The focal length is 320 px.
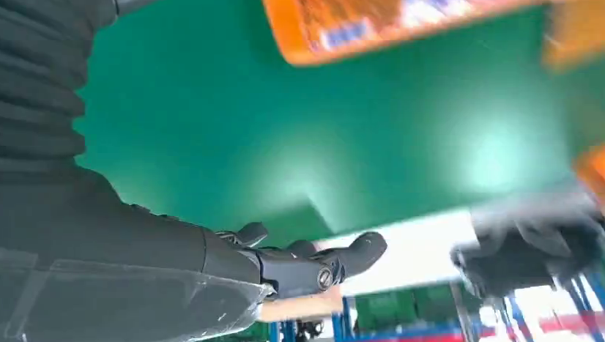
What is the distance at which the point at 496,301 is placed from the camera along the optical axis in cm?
68.9

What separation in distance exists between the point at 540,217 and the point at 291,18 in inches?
27.05

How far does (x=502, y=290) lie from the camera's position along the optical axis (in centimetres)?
66.9

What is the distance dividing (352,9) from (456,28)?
0.14 m

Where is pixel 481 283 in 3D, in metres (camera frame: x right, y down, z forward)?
(0.397, 0.248, 0.696)

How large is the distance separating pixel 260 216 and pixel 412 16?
0.39m

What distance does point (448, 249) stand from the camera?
73.8cm

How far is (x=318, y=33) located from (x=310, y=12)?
1.5 cm

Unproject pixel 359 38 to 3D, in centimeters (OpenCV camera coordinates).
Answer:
(3.8, -8.9, 21.3)

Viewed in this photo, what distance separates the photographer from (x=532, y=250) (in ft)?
2.10

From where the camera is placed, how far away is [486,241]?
677 mm

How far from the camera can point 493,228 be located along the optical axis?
664 mm

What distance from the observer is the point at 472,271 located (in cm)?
71.6

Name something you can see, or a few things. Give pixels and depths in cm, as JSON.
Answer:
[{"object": "bottle", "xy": [401, 18], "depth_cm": 20.7}]

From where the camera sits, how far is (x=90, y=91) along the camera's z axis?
11.72 inches
